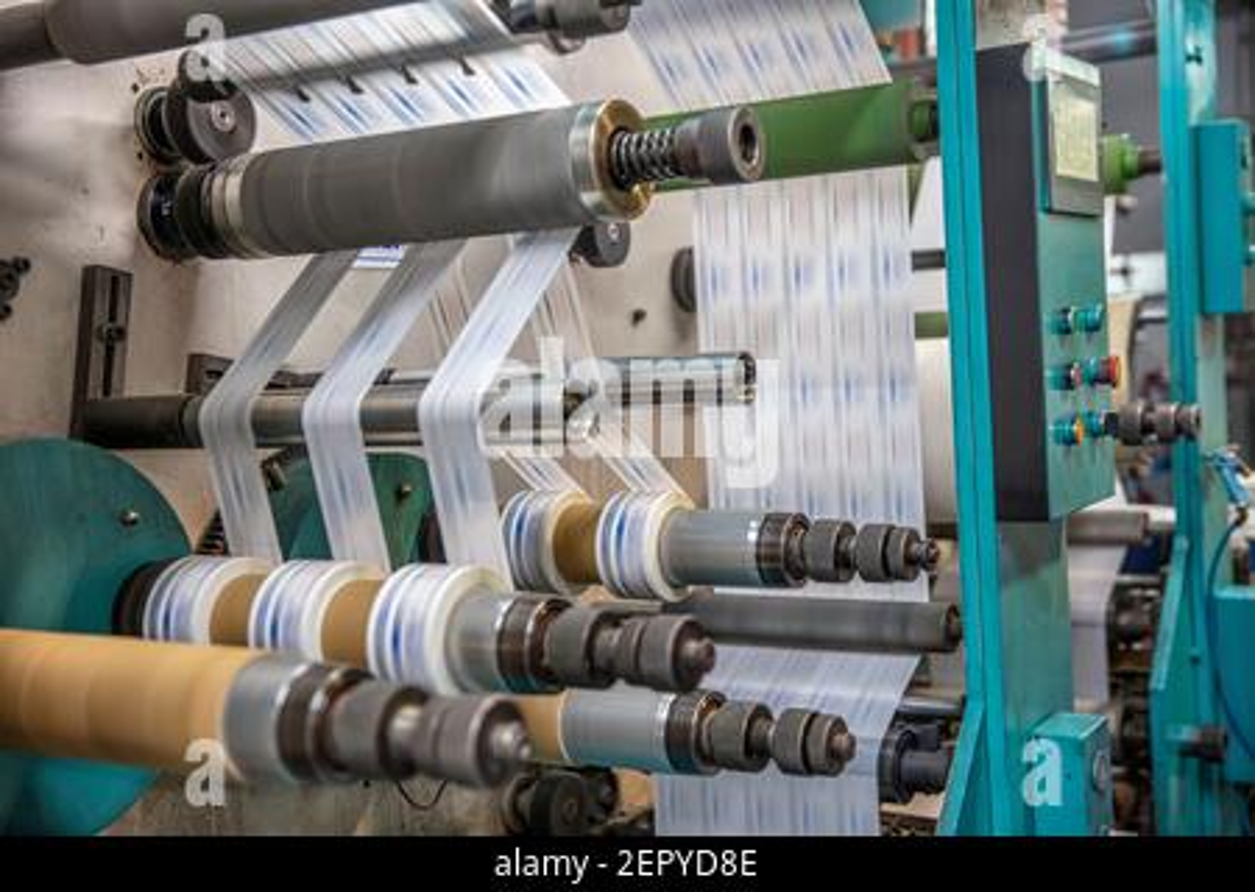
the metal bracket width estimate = 5 centimeters
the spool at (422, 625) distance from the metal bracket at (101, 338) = 61 centimeters
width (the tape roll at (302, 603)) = 9 centimeters
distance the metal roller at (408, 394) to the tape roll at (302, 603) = 24 centimeters
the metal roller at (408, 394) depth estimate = 197 centimeters
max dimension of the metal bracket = 18 centimeters
